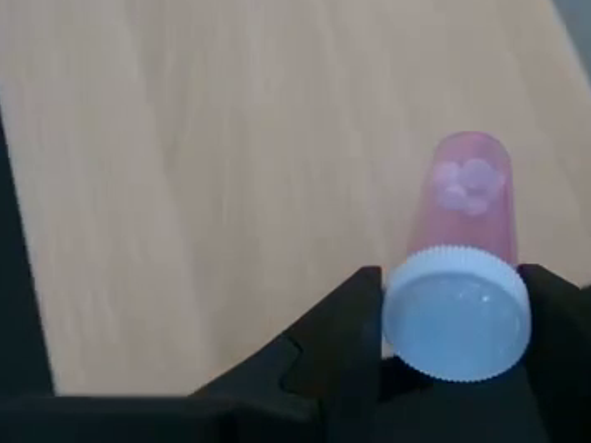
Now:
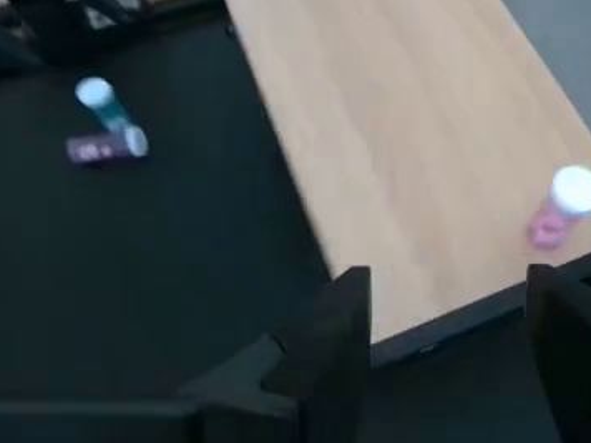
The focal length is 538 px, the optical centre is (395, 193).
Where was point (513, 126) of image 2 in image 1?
[423, 24]
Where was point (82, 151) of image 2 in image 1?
out of view
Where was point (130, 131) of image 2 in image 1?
out of view
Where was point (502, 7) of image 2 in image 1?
out of view
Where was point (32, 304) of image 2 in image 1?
out of view
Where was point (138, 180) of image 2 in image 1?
out of view
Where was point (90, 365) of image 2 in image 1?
out of view
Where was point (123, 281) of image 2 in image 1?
out of view
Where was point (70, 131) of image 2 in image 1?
out of view
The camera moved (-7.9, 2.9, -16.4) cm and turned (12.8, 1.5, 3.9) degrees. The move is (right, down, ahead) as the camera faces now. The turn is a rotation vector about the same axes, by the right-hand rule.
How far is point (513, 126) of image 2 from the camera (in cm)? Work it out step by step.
In image 1: (423, 24)
Lens distortion: small
Without the rotation = (423, 24) rotated by (-12.8, -1.5, -3.9) degrees = (401, 148)
Shift in x = 401 - 513 = -112 px
Pixels from centre = 401 - 395 = 6 px
Depth = (focal length · move right - pixels from centre · move ahead) / shift = (538 · (-7.9) - 6 · (-16.4)) / (-112) = (-4250.2 - (-98.4)) / (-112) = -4151.8 / (-112) = 37.1 cm
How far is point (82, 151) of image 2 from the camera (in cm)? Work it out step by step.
In image 1: out of view, so can't triangulate
Estimated depth ≈ 49.2 cm
